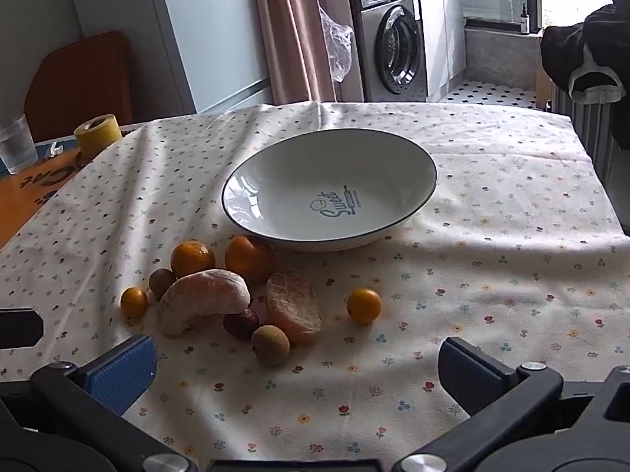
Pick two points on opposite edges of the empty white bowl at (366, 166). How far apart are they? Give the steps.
True size: about 20.6 cm
Edges: (220, 199), (438, 181)
Size in pixels = sqrt((438 - 220)^2 + (199 - 181)^2) = 219 px
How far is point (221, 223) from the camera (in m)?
0.455
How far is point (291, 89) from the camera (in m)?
1.452
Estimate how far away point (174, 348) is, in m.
0.328
